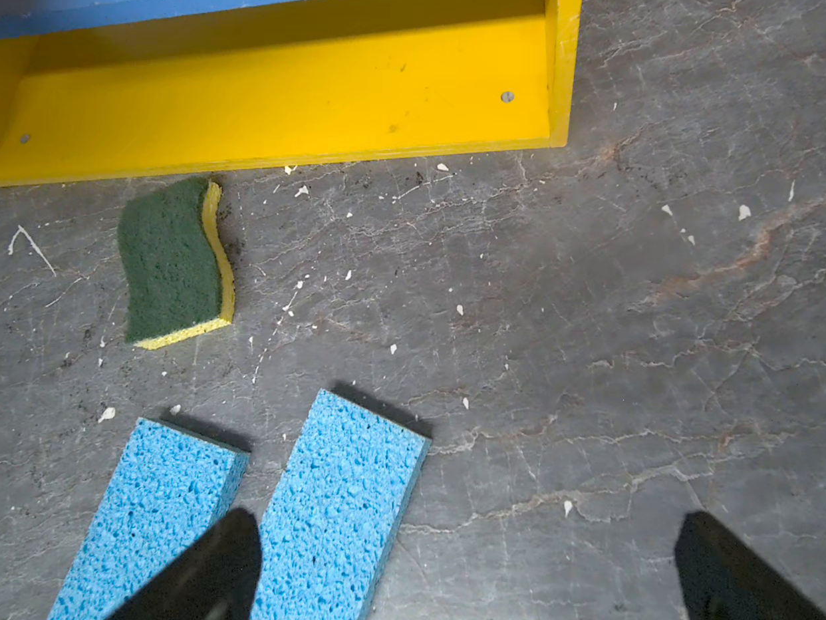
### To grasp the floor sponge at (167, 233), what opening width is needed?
About 7.4 centimeters, judging by the image.

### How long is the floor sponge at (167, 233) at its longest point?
About 11.3 centimeters, I think.

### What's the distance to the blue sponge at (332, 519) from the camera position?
25.6 centimeters from the camera.

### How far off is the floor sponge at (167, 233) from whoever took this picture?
32.5 centimeters, roughly.

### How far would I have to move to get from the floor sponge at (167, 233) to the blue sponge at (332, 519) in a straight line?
They're about 22.3 centimeters apart.

